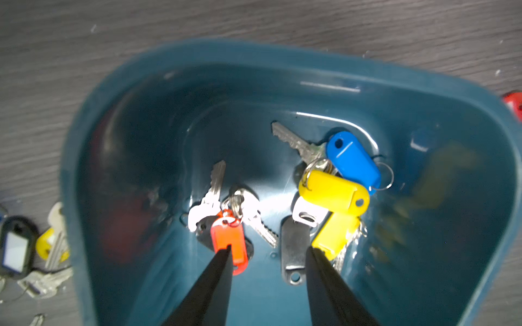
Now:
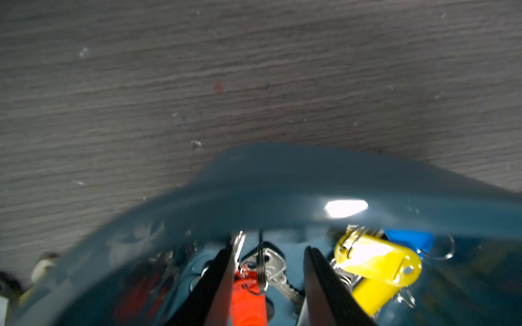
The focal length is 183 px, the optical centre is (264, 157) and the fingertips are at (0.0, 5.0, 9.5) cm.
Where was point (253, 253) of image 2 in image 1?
[231, 194]
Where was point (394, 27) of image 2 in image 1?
[322, 3]
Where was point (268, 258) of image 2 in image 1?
[243, 198]
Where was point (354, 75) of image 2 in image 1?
[297, 40]
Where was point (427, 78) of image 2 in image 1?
[353, 40]
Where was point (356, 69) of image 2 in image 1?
[297, 36]
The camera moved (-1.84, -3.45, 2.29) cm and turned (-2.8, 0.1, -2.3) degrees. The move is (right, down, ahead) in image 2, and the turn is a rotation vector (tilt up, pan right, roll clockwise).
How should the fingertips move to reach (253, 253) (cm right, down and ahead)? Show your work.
In image 1: (231, 194)
Lens distortion: small
With the camera's turn undone = (231, 194) rotated by (2.8, -0.1, 2.3) degrees = (230, 183)
Disparity in y = 183 - 253 = -70 px
Pixels from centre = 183 - 157 = 26 px
Depth = (focal length × move down - pixels from centre × move ahead) / disparity = (183 × (-3.45) - 26 × 2.29) / (-70) = (-631.35 - 59.54) / (-70) = -690.89 / (-70) = 9.9 cm
Right of the camera ≈ -0.6 cm
Down from the camera ≈ 4.9 cm
From the fingertips = (right, down, depth) - fingertips = (-0.6, 4.9, 9.9) - (0.0, 5.0, 9.5) = (-0.6, -0.1, 0.4) cm
Between the fingers? yes
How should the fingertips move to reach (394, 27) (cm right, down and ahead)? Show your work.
In image 1: (322, 3)
Lens distortion: small
With the camera's turn undone = (322, 3) rotated by (2.8, -0.1, 2.3) degrees = (331, -10)
Disparity in x = 331 - 394 = -63 px
Pixels from centre = 331 - 264 = 67 px
Depth = (focal length × move right - pixels from centre × move ahead) / disparity = (183 × (-1.84) - 67 × 2.29) / (-63) = (-336.72 - 153.43) / (-63) = -490.15 / (-63) = 7.8 cm
Right of the camera ≈ 5.5 cm
Down from the camera ≈ -5.2 cm
From the fingertips = (right, down, depth) - fingertips = (5.5, -5.2, 7.8) - (0.0, 5.0, 9.5) = (5.5, -10.2, -1.7) cm
Between the fingers? no
